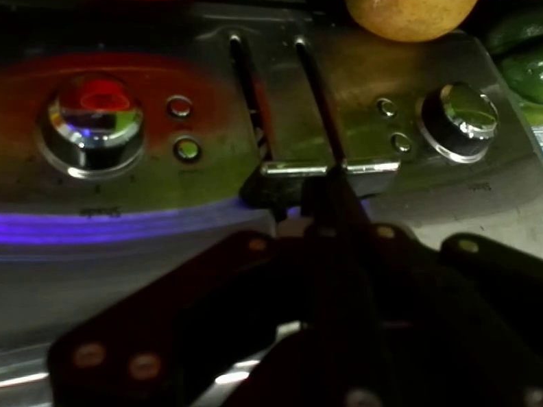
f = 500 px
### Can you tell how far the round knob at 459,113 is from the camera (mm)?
222 millimeters

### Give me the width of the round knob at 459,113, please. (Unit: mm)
33 millimeters

